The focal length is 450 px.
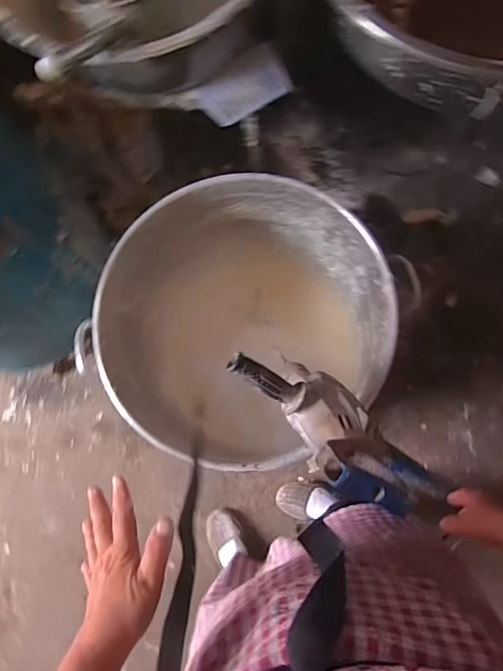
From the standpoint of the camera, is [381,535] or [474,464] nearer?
[381,535]

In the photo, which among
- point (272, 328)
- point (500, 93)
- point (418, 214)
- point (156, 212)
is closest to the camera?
point (500, 93)

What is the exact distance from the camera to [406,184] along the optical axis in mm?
1386

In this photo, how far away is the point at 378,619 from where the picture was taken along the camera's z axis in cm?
33.2

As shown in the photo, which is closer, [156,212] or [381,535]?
[381,535]

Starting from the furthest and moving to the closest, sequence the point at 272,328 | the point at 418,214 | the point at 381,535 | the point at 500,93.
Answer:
the point at 418,214 → the point at 272,328 → the point at 500,93 → the point at 381,535

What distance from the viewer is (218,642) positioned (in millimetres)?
374

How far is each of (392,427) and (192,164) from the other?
95.9 centimetres

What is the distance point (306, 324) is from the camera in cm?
114.5

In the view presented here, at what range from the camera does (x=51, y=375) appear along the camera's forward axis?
130.8 centimetres

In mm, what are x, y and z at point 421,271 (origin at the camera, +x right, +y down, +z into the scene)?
(503, -190, 1342)

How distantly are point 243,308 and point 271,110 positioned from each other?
62.4cm

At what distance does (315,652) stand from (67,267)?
0.956 metres

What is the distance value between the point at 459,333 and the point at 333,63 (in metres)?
0.836

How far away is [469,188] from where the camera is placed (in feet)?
4.592

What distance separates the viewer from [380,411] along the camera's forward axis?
4.006 feet

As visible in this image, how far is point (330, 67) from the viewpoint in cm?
126.2

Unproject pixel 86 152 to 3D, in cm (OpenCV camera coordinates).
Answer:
(-40.2, -44.8, 110.9)

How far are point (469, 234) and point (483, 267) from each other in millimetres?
123

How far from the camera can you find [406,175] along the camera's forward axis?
1372mm

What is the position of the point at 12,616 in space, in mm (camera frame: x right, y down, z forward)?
(-645, 758, 1226)

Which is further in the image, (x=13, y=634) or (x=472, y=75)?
(x=13, y=634)

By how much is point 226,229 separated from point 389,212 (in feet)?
1.542
